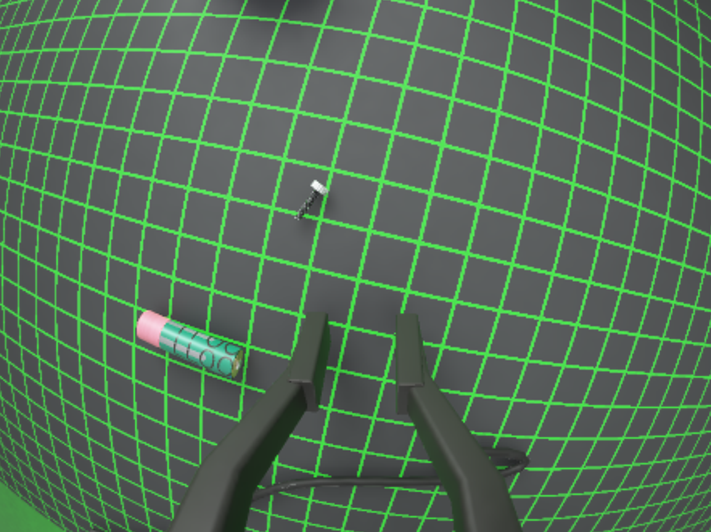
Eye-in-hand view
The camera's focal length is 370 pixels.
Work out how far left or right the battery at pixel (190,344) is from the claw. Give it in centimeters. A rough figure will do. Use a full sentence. The side-to-side move that centers the gripper on the battery at pixel (190,344) is 7 centimeters to the left.
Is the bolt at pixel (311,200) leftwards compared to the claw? yes
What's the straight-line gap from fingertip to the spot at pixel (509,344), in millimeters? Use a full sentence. The spot at pixel (509,344) lies roughly 67 millimeters from the fingertips.
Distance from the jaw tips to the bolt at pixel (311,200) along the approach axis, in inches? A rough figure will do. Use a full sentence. Projected onto the approach axis, the distance from the fingertips to the bolt at pixel (311,200) comes to 1 inch.
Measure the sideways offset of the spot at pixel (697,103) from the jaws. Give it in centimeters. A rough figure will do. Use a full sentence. The TCP must translate sideways to align with the spot at pixel (697,103), by 19 centimeters to the right.
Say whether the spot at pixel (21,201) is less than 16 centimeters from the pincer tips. no
